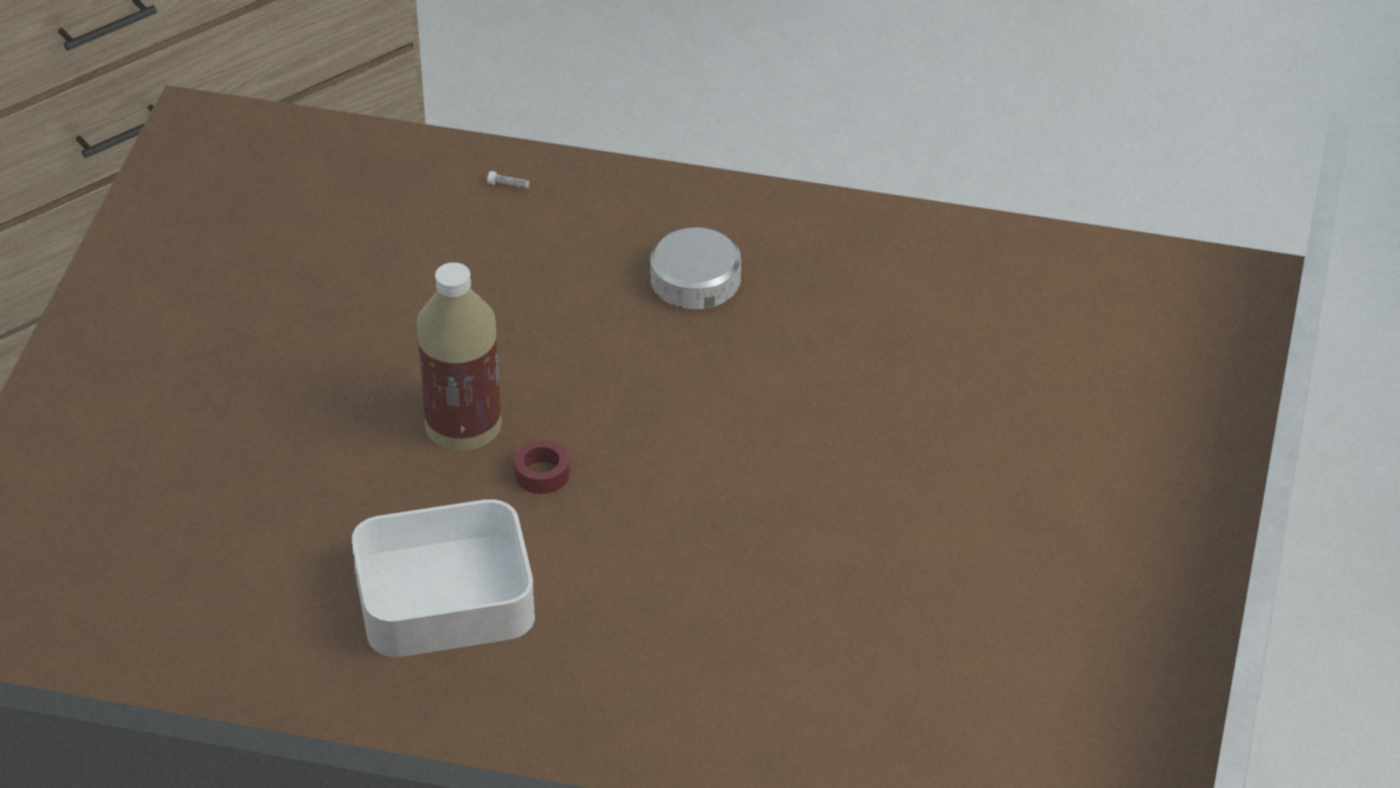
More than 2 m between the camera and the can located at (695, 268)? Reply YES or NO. YES
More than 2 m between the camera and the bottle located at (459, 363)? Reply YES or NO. YES
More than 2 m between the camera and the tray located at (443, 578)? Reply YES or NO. YES
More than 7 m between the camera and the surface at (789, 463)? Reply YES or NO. NO
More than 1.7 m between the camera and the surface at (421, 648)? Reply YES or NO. YES
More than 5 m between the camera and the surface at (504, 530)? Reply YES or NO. NO
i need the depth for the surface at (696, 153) The surface at (696, 153) has a depth from the camera of 4.93 m.
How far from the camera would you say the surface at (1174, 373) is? In this image, the depth of the surface at (1174, 373) is roughly 3.29 m.
